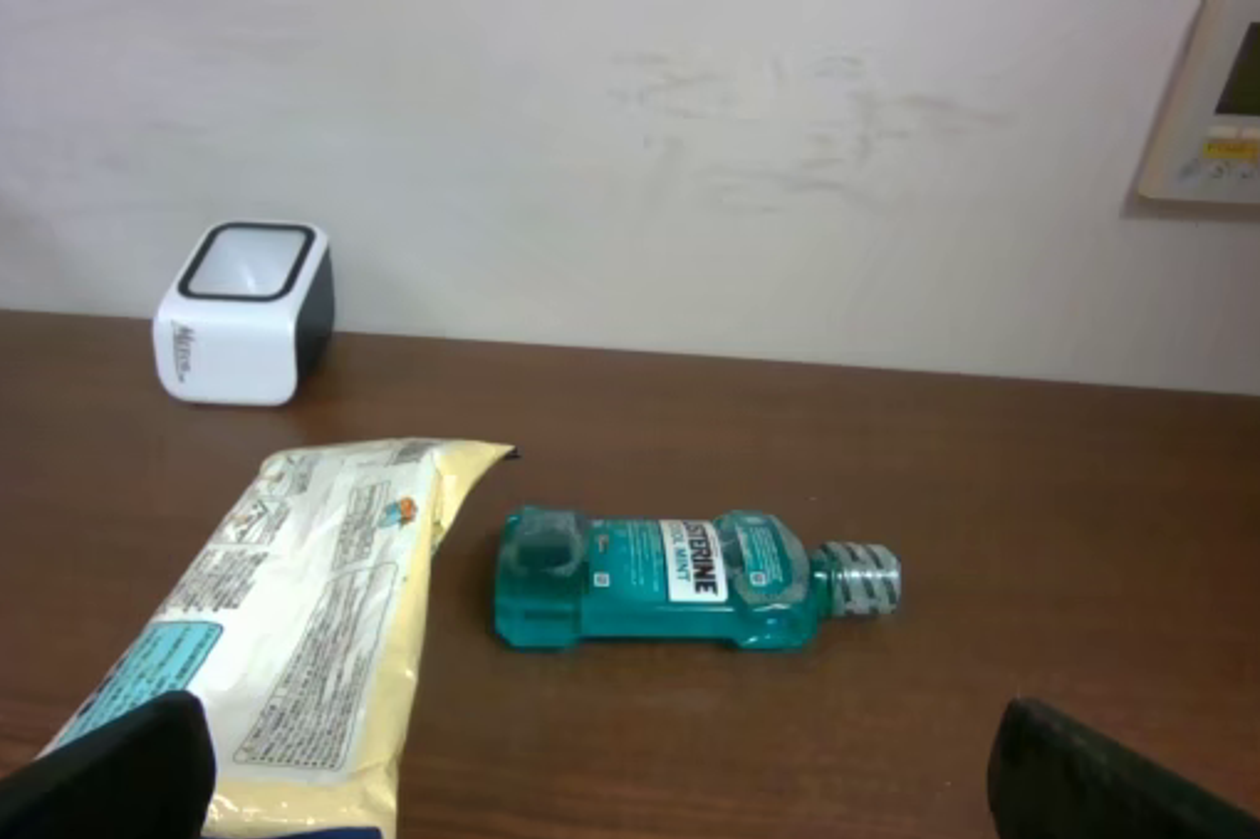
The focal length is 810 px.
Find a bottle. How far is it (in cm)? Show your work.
Location: (716, 580)
Edges: (496, 577), (899, 581)
Span in pixels = √((899 - 496)² + (581 - 577)²) = 403 px
Physical span ≈ 17.5 cm
Distance from the camera = focal length × physical span / span in pixels = 810 × 17.5 / 403 = 35.2 cm
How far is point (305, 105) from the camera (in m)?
0.558
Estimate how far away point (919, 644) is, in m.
0.355
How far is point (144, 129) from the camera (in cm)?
57.5
